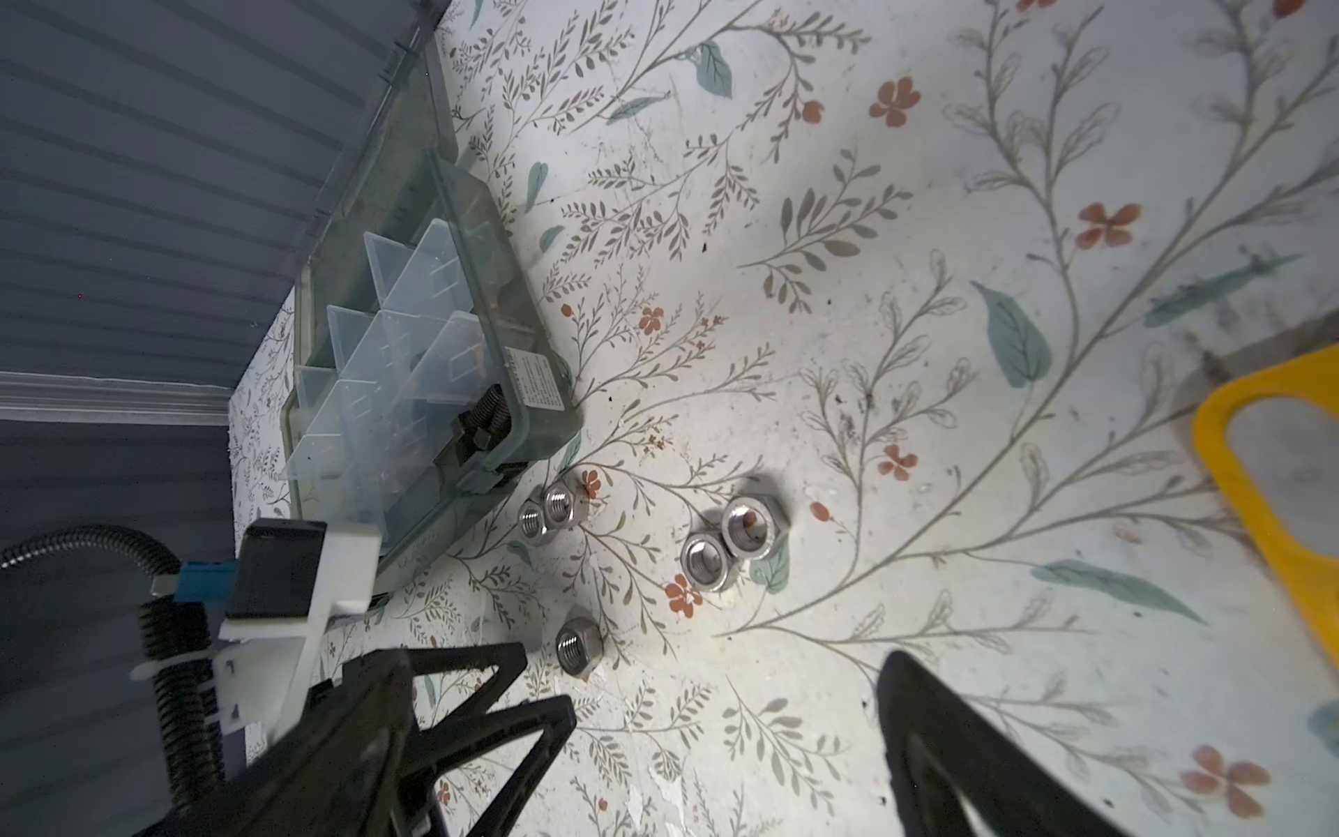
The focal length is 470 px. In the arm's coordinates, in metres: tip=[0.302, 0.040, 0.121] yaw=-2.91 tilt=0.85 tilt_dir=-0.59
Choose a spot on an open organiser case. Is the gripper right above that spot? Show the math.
Open organiser case: at (434, 347)
Where the gripper would land: (818, 573)
Error right in the image: about -0.173 m
Error up in the image: about 0.097 m
Image right, in the arm's axes = (cos(yaw), sin(yaw)) = (cos(-2.91), sin(-2.91)) = (-0.973, -0.230)
Image up, in the arm's axes = (-sin(yaw), cos(yaw)) = (0.230, -0.973)
Move = error right * image right + error up * image up = -0.173 * (-0.973, -0.230) + 0.097 * (0.230, -0.973) = (0.191, -0.055) m
Goal = tip + move = (0.302, 0.040) + (0.191, -0.055) = (0.493, -0.015) m
Distance to move = sqrt(0.191^2 + (-0.055)^2) = 0.199 m
Lined up (within 0.02 m)? 0.199 >= 0.02, so no
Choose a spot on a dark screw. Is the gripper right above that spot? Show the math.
Dark screw: at (482, 420)
Where the gripper would land: (818, 573)
Error right in the image: about -0.196 m
Error up in the image: about 0.067 m
Image right, in the arm's axes = (cos(yaw), sin(yaw)) = (cos(-2.91), sin(-2.91)) = (-0.973, -0.230)
Image up, in the arm's axes = (-sin(yaw), cos(yaw)) = (0.230, -0.973)
Move = error right * image right + error up * image up = -0.196 * (-0.973, -0.230) + 0.067 * (0.230, -0.973) = (0.206, -0.020) m
Goal = tip + move = (0.302, 0.040) + (0.206, -0.020) = (0.508, 0.020) m
Distance to move = sqrt(0.206^2 + (-0.020)^2) = 0.207 m
Lined up (within 0.02 m)? 0.207 >= 0.02, so no
